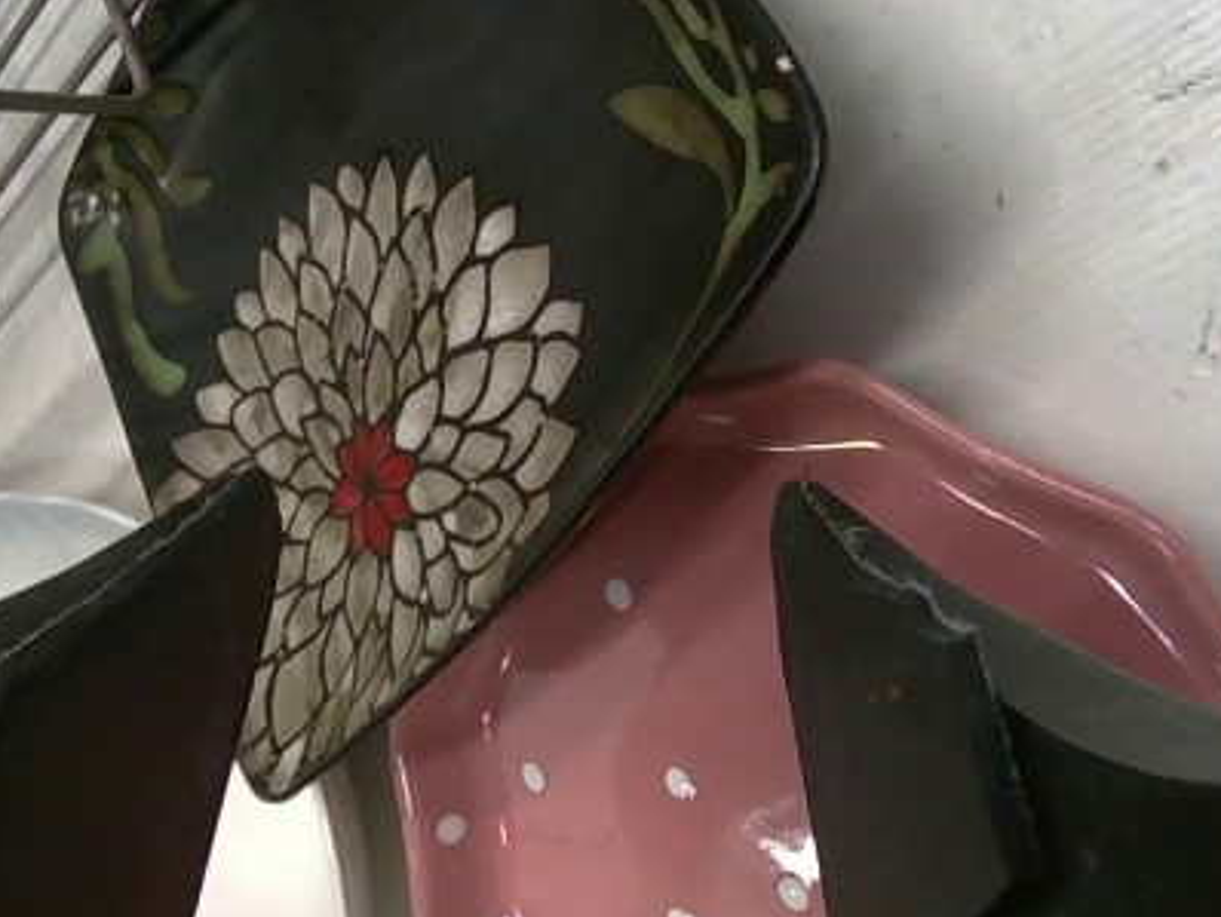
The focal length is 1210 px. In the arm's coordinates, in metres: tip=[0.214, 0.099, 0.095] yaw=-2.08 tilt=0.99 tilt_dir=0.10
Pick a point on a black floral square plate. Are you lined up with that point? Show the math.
Black floral square plate: pixel (483, 157)
Going straight down, the gripper lands at: (808, 436)
Error right in the picture ≈ -0.068 m
Error up in the picture ≈ 0.047 m
Picture right, in the arm's axes = (cos(yaw), sin(yaw)) = (cos(-2.08), sin(-2.08)) = (-0.487, -0.873)
Picture up, in the arm's axes = (-sin(yaw), cos(yaw)) = (0.873, -0.487)
Move = error right · picture right + error up · picture up = -0.068 · (-0.487, -0.873) + 0.047 · (0.873, -0.487) = (0.074, 0.036) m
New position = tip + move = (0.214, 0.099) + (0.074, 0.036) = (0.288, 0.135) m
Distance to move = √(0.074² + 0.036²) = 0.082 m
Lined up (within 0.02 m)? 0.082 ≥ 0.02, so no
